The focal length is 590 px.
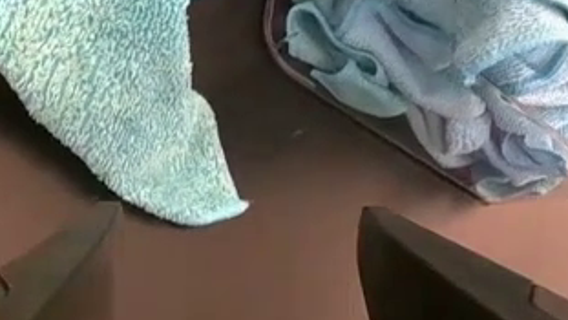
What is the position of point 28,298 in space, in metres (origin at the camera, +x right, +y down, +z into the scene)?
(-0.029, 0.016, 0.065)

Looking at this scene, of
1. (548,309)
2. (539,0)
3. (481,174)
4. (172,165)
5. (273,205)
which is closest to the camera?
(548,309)

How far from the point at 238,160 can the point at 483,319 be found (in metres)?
0.225

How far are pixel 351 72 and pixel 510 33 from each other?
0.081 m

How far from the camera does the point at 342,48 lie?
12.57 inches

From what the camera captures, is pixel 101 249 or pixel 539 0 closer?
pixel 101 249

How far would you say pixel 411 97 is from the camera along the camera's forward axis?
334 millimetres

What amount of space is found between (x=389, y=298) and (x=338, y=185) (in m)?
0.242

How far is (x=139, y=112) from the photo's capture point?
220mm

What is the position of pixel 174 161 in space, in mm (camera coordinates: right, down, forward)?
(-46, 1, 243)

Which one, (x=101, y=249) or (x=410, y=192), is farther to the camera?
(x=410, y=192)

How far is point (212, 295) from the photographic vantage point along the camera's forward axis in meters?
0.264

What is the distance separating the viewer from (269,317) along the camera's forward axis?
28.2 centimetres

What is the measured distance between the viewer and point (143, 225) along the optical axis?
9.76 inches

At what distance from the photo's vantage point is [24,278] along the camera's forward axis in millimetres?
70

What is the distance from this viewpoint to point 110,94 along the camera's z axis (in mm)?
209

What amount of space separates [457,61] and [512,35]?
30 millimetres

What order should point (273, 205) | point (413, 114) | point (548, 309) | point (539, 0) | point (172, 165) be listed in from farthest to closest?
point (413, 114)
point (273, 205)
point (539, 0)
point (172, 165)
point (548, 309)

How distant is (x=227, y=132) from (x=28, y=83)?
0.118m

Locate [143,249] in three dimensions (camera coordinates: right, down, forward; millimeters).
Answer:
(-59, 37, 245)

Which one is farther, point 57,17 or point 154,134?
point 154,134

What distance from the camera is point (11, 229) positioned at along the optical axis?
20.9 cm

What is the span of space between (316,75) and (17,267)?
0.270 meters
